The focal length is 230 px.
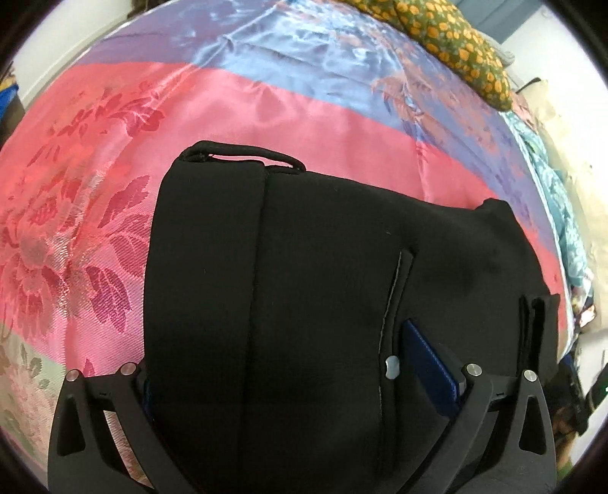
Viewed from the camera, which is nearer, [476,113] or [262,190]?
[262,190]

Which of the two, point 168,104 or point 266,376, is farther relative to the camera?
point 168,104

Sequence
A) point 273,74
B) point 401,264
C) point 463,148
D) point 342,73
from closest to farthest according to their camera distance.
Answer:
point 401,264
point 273,74
point 342,73
point 463,148

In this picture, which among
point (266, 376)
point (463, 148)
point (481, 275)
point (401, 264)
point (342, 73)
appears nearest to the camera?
point (266, 376)

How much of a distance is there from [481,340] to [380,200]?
11.1 centimetres

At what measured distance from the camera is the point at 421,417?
0.229 feet

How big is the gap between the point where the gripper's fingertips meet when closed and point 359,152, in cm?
12.0

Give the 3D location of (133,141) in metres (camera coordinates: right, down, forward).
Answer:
(-0.098, -0.064, 0.100)

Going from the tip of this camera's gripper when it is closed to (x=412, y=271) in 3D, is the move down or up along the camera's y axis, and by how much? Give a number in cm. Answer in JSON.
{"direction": "up", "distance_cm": 2.5}

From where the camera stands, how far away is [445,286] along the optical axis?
0.10 meters

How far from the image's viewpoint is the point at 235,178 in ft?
0.24

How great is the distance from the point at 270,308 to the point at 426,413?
8.1cm

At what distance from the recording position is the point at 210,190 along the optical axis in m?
0.07

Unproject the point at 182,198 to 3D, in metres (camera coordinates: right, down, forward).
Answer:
(-0.037, -0.017, 0.066)

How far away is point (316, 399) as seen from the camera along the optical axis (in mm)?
70

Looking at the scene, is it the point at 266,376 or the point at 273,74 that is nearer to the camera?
the point at 266,376

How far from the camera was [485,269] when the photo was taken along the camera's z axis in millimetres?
118

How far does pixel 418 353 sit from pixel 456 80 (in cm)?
86.7

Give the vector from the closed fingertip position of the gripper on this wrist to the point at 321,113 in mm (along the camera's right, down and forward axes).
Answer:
(17, -143, 31)

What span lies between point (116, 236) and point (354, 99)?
0.22m

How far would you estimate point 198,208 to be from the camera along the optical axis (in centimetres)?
6.7

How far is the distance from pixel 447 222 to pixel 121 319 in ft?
0.56

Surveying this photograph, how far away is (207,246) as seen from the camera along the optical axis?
0.06m

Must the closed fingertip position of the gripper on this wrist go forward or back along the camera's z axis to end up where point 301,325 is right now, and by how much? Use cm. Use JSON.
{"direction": "back", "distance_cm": 5.8}

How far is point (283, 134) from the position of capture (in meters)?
0.14

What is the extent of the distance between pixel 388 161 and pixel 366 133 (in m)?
0.03

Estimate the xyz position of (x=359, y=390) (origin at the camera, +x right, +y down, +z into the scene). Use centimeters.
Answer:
(2.3, 5.5, 7.7)
